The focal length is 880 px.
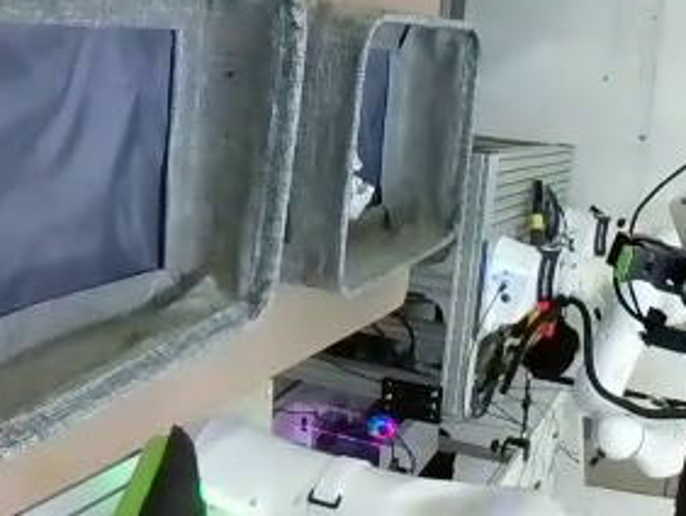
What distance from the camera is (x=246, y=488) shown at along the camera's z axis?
0.884m

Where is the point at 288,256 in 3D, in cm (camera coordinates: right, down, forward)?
(-4.2, -0.1, 67.9)

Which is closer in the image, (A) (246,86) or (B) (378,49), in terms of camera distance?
(A) (246,86)

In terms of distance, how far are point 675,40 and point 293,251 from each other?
2960 mm

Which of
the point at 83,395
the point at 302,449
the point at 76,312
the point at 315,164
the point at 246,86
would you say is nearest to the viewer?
the point at 83,395

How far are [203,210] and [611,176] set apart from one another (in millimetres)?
3004

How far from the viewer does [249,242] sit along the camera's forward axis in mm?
586

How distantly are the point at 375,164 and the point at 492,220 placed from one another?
42.29 inches

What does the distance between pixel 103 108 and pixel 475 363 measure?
160.8cm

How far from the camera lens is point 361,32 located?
2.025ft

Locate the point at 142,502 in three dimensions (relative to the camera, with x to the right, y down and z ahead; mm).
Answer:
(-29, 35, 122)

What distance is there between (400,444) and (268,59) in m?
1.890

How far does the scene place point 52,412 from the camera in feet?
1.340

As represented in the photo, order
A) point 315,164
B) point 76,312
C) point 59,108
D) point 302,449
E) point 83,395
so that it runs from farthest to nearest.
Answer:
point 302,449, point 315,164, point 76,312, point 59,108, point 83,395

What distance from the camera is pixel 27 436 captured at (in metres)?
0.383

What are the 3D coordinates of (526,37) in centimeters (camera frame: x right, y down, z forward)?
(73.8, -88.7, 343.9)

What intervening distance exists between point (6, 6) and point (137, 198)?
6.68 inches

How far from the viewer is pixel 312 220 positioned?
662mm

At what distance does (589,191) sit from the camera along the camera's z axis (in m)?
3.396

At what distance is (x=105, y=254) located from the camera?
532 millimetres

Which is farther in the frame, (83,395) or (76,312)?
(76,312)

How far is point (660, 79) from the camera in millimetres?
3229

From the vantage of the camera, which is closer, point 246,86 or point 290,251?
point 246,86
